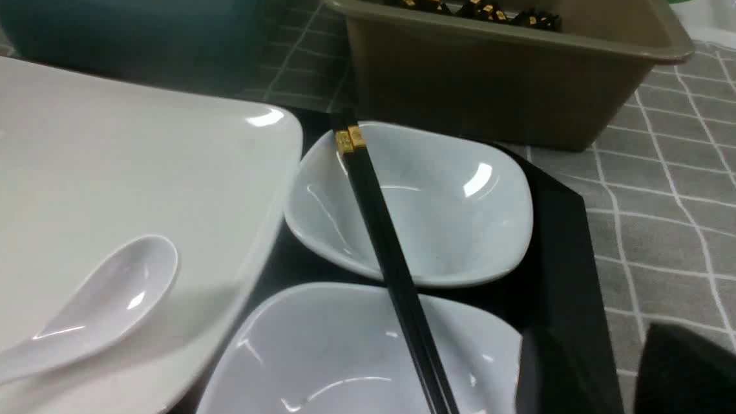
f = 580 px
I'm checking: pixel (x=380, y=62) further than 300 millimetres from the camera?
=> Yes
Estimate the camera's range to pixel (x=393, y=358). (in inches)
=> 10.0 inches
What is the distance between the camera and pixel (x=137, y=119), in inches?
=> 14.4 inches
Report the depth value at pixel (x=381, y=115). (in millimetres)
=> 412 millimetres
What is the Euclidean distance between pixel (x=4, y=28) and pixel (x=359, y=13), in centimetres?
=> 24.5 centimetres
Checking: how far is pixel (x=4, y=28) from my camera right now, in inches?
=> 15.8 inches
